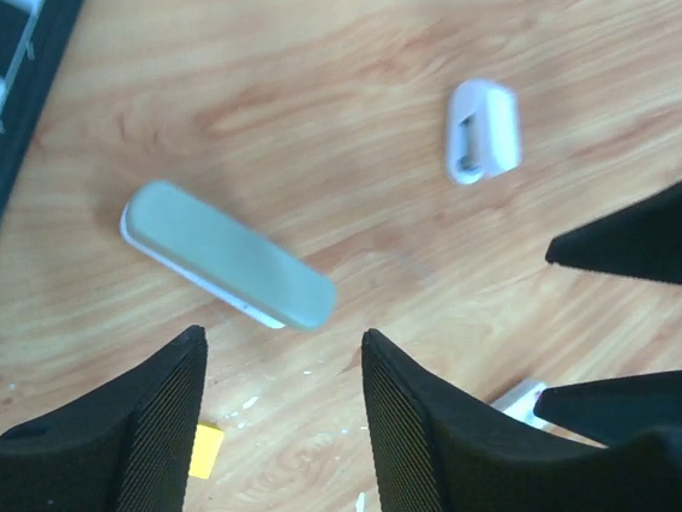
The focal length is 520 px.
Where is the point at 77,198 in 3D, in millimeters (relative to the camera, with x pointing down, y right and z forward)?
(-27, -126, 236)

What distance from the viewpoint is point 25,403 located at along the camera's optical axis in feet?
0.720

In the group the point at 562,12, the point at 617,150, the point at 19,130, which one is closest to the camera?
the point at 19,130

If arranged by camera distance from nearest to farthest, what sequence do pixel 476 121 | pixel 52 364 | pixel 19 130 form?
pixel 19 130 → pixel 52 364 → pixel 476 121

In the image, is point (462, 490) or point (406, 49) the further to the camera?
point (406, 49)

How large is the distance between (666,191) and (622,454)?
191 millimetres

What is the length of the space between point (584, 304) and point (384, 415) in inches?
14.89

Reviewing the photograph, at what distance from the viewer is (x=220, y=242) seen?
23.0cm

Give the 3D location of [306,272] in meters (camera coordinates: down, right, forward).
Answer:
(0.008, -0.017, 0.244)

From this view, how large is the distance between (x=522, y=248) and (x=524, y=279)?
23mm

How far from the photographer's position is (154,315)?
253mm

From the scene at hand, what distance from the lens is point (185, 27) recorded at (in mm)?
269

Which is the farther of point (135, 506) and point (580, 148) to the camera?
point (580, 148)

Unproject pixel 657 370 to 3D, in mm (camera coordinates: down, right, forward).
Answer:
(104, 284, 496)

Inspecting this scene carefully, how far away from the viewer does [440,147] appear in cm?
36.4

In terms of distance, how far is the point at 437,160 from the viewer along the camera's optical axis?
0.362 metres

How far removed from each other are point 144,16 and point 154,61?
23mm

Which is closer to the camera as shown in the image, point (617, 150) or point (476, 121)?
point (476, 121)

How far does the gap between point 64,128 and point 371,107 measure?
0.182 meters

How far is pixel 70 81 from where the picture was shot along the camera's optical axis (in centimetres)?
23.6

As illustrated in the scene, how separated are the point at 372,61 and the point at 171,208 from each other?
0.179m

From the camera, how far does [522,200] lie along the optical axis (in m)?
0.407

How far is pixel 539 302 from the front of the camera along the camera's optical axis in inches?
16.26
